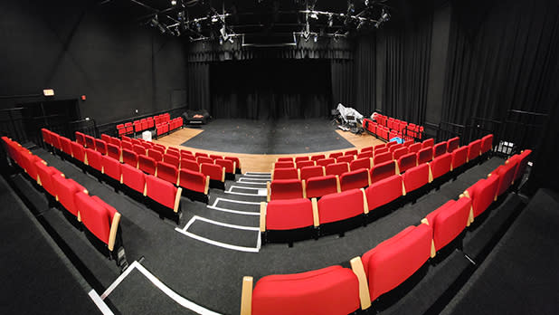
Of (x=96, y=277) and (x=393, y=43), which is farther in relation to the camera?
(x=393, y=43)

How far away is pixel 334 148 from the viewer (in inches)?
420

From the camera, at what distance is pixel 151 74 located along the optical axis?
46.0 ft

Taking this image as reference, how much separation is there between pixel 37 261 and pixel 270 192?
2893 mm

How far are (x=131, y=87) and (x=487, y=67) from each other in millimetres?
16234

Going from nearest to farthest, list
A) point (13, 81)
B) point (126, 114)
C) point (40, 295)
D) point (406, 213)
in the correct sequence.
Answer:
point (40, 295), point (406, 213), point (13, 81), point (126, 114)

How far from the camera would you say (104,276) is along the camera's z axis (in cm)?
240

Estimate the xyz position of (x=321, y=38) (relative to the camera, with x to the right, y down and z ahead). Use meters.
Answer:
(2.96, -8.37, 15.80)

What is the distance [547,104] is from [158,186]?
970 cm

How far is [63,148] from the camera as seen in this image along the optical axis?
6.48 metres

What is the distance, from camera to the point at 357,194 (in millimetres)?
2945

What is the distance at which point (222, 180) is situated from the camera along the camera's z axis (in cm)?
505

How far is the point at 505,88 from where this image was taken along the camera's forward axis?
723 cm

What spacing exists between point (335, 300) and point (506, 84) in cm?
957

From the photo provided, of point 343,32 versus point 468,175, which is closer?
point 468,175

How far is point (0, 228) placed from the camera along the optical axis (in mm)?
2791

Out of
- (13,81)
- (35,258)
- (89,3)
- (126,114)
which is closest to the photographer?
(35,258)

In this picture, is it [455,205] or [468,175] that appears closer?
[455,205]

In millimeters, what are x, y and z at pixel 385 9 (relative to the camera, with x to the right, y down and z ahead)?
(4759, -6622, 10055)

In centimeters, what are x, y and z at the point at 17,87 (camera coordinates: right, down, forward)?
(-907, -243, 778)

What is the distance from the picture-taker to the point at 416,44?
11094 millimetres

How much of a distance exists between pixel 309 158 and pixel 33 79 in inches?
410

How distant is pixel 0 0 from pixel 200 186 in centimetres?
974
